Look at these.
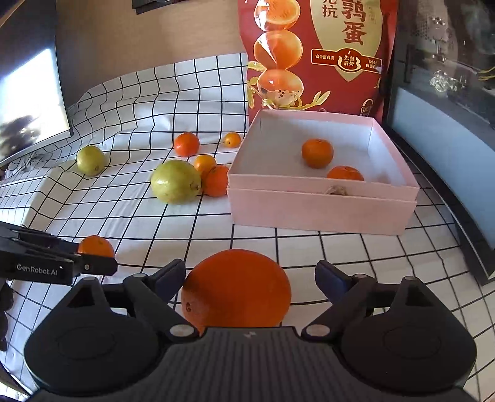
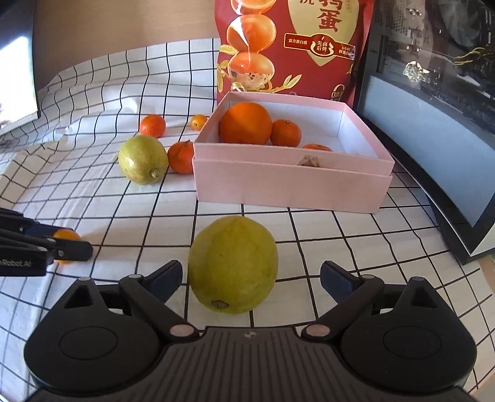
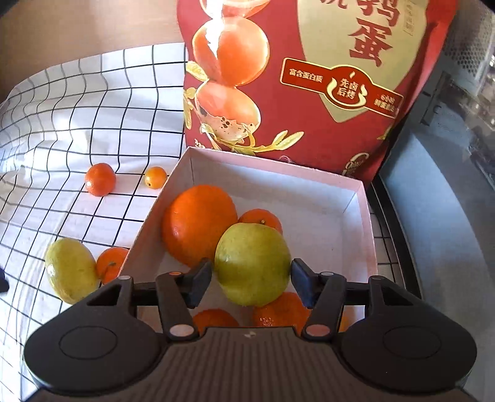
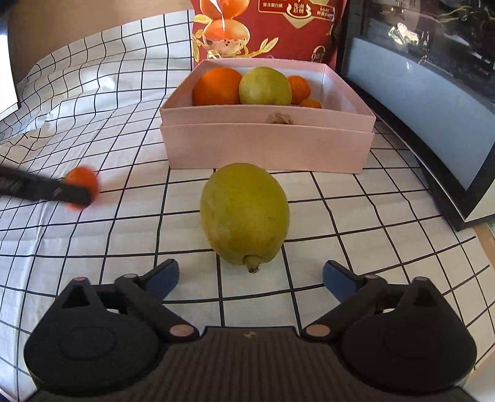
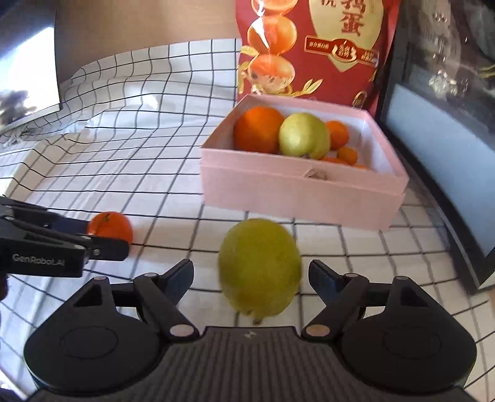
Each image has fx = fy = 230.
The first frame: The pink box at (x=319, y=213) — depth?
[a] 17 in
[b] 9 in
[b] 9 in
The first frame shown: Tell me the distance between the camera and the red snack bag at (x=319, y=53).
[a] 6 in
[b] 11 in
[b] 11 in
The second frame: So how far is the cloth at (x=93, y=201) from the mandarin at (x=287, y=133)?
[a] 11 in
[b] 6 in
[a] 11 in
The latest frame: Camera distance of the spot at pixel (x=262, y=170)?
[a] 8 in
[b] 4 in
[a] 8 in
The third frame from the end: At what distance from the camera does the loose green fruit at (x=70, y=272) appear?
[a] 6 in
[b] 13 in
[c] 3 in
[a] 6 in
